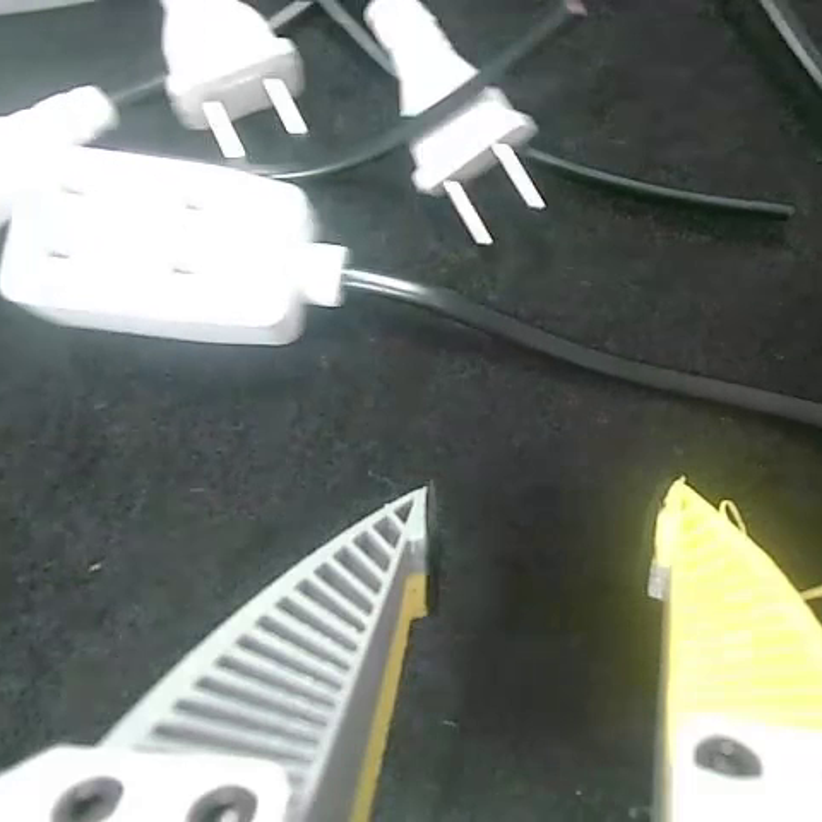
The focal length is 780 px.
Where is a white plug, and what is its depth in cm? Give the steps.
Pixel: (233, 69)
Endpoints: (167, 82), (302, 71)
Span in the image = √((302 − 167)² + (82 − 71)²) = 135 px
Actual span ≈ 2.7 cm
Depth = focal length × actual span / span in the image = 780 × 2.7 / 135 = 15.6 cm
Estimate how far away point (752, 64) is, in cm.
17.3
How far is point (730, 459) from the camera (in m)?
0.16
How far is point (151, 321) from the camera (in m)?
0.14
